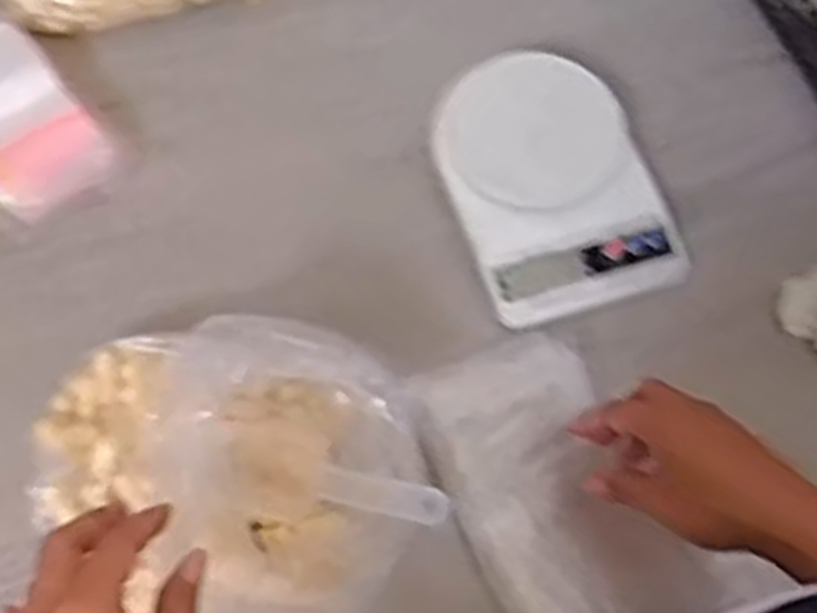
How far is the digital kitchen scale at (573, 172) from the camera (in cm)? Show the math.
Edge pixels: (495, 56), (601, 307)
Physical size ~ 18.0 cm
Size in the image = sqrt((601 - 495)**2 + (307 - 56)**2) = 272 px
Focal length ~ 1150 px
Depth = focal length * physical size / size in the image = 1150 * 18.0 / 272 = 76.1 cm
